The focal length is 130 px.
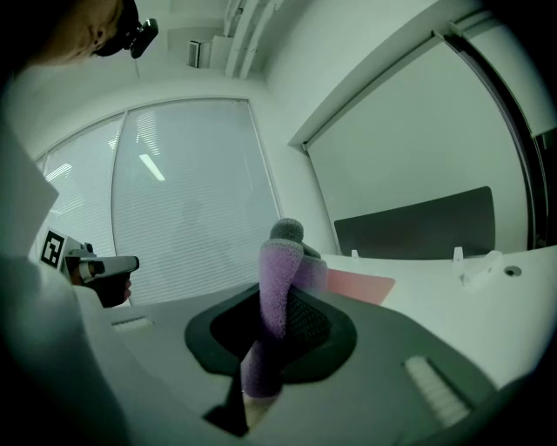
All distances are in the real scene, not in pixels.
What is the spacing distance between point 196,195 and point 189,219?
0.539 feet

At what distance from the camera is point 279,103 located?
3.655 feet

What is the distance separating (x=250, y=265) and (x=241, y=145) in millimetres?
929

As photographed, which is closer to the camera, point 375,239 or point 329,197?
point 375,239

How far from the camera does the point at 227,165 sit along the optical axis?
2.994 ft

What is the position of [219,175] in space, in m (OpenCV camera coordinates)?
(-0.401, -0.313, 0.881)

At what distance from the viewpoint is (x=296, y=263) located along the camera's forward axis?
87mm

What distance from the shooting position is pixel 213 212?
2.730 feet

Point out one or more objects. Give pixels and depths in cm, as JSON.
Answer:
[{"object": "fuzzy purple cloth", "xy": [274, 295], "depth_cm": 8.0}]

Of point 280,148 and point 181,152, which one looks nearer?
point 181,152

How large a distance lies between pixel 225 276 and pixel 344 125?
4.389 ft

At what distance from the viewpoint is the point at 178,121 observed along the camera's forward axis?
79.2 centimetres

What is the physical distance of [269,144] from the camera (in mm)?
1053

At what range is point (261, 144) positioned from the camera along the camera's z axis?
41.18 inches

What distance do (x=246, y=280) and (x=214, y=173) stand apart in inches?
30.99

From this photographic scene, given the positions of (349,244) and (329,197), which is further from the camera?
(329,197)

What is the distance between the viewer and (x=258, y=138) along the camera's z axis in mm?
1047

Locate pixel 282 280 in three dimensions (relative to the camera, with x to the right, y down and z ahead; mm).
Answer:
(5, 41, 83)
